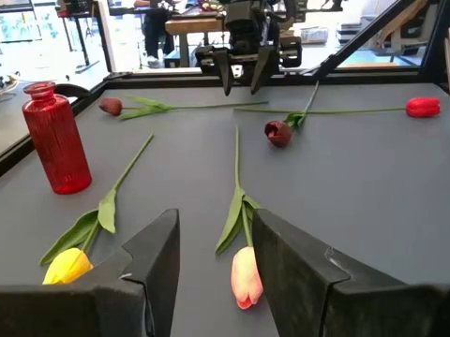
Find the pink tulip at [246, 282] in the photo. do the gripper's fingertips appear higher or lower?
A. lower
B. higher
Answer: B. higher
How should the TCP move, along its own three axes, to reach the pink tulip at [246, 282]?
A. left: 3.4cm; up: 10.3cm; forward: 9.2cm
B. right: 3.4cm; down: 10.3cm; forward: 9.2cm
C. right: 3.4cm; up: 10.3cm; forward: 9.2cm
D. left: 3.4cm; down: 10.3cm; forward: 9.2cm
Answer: B. right: 3.4cm; down: 10.3cm; forward: 9.2cm
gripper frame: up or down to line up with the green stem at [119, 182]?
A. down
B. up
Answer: A. down
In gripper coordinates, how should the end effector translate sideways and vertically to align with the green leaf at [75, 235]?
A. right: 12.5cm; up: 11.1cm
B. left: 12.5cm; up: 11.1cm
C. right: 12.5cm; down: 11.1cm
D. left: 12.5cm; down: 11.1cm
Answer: D. left: 12.5cm; down: 11.1cm
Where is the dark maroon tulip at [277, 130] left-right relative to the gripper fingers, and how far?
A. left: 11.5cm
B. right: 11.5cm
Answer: B. right: 11.5cm
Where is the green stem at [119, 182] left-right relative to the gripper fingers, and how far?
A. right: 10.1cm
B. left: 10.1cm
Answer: B. left: 10.1cm
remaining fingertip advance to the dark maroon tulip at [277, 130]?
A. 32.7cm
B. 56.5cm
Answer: A. 32.7cm
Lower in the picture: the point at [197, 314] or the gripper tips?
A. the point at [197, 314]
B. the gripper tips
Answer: A. the point at [197, 314]
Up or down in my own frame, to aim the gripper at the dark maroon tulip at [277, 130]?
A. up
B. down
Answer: B. down
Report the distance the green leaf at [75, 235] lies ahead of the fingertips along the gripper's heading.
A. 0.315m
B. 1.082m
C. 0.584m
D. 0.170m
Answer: D. 0.170m
